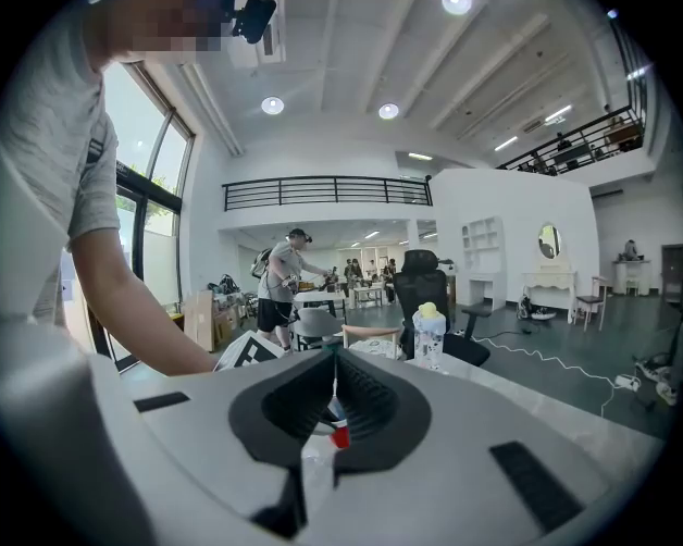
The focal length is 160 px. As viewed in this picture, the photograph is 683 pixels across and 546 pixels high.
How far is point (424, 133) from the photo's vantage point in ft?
14.969

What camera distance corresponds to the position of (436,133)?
461.7 centimetres

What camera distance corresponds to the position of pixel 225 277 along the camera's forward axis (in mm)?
3112

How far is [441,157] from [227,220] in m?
7.385

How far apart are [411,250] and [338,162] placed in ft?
13.894

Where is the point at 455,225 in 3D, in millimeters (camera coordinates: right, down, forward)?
(3029, -1239, 3775)

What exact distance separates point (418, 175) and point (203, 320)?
27.204 ft

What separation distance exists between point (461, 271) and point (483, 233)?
112.0cm

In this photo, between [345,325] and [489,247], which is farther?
[489,247]

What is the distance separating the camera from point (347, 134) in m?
4.190

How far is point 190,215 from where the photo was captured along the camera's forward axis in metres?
2.462

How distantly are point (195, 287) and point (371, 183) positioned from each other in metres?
5.158

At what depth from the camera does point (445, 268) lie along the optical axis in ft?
12.760

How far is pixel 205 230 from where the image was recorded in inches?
117.35

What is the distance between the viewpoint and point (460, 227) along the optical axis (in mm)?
3603

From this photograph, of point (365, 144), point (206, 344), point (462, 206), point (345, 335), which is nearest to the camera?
point (345, 335)

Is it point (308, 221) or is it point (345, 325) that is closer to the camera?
point (345, 325)

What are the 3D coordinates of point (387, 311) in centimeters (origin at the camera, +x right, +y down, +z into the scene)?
(111.1, 93.1, 382.8)

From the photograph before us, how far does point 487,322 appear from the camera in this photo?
218.4 cm

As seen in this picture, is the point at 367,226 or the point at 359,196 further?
the point at 367,226

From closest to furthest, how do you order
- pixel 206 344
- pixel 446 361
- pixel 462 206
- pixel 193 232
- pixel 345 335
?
pixel 446 361, pixel 345 335, pixel 206 344, pixel 193 232, pixel 462 206

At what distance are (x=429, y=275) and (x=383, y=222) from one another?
3.889 m

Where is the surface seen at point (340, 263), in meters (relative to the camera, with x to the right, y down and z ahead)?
(-0.024, -0.398, 7.003)
